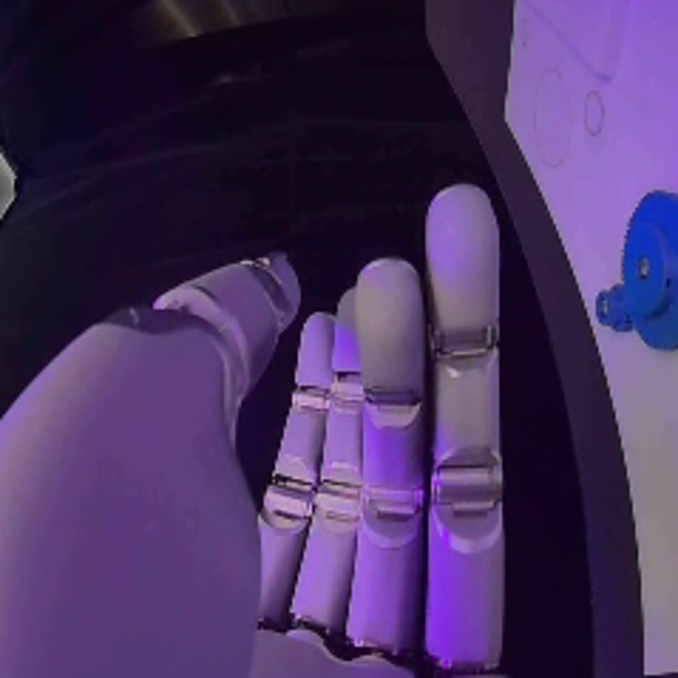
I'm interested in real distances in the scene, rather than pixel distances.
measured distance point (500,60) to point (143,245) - 95.2 cm
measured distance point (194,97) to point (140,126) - 23.7 cm
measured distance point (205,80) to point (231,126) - 27.6 cm
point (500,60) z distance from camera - 37.7 cm
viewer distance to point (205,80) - 125.5 cm
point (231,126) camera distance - 114.2 cm
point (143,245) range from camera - 99.2 cm
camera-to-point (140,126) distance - 129.0 cm
